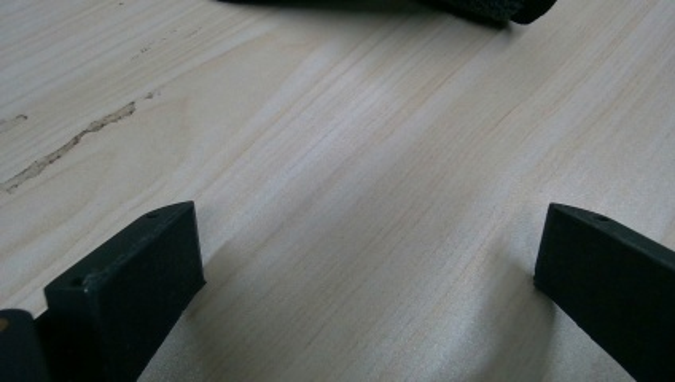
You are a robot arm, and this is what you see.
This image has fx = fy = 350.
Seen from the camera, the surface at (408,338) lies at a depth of 9.0 cm.
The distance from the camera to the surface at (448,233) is 10.3 cm.
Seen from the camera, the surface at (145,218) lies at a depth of 7.3 cm.
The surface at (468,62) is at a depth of 13.4 cm.
